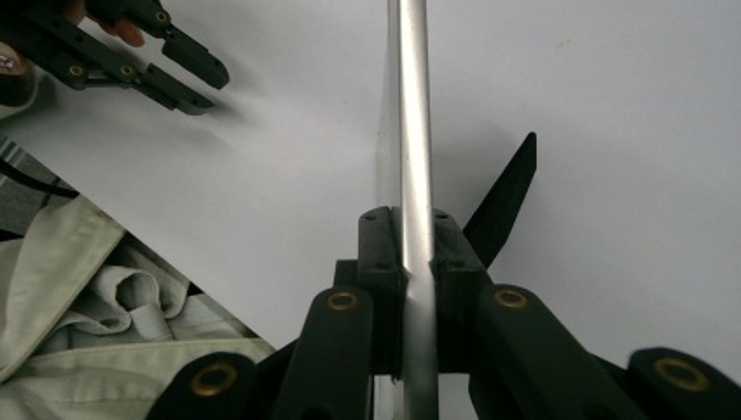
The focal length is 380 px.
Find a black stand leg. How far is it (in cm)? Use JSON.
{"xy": [505, 198], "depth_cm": 22.6}
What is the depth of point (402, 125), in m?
0.086
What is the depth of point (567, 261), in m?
0.214
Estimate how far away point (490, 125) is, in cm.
23.7
